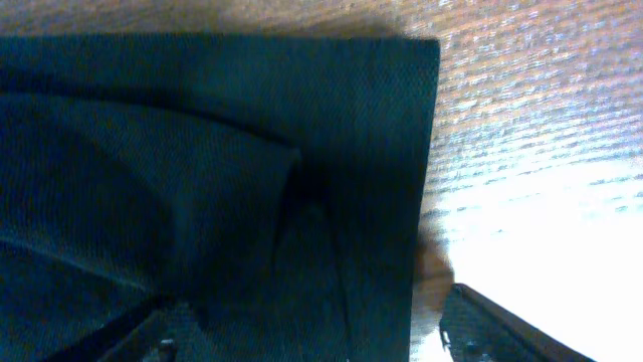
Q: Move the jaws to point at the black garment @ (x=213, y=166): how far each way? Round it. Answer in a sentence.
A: Relative to where the gripper currently aims, the black garment lies 3 centimetres to the left and 4 centimetres up.
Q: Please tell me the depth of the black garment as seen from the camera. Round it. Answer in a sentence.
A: The camera sees the black garment at a depth of 9 centimetres.
